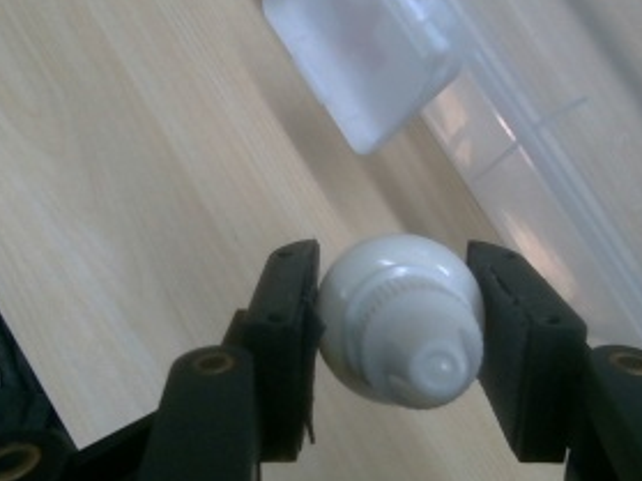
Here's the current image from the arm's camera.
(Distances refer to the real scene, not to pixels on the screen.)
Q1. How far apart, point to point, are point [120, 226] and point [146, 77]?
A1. 7 centimetres

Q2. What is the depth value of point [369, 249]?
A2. 9 centimetres

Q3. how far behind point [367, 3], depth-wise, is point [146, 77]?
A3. 8 centimetres

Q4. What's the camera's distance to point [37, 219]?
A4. 24 centimetres

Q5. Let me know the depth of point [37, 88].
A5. 24 centimetres

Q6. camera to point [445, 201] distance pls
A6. 22 centimetres

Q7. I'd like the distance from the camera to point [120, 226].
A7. 23 centimetres

